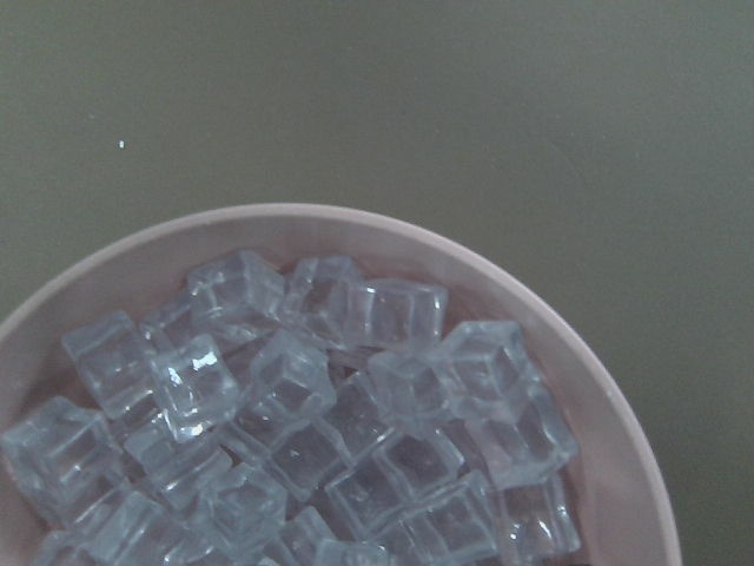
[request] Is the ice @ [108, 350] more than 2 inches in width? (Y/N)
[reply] N
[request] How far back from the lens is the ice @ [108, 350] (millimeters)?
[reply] The ice @ [108, 350] sits about 166 millimeters away.
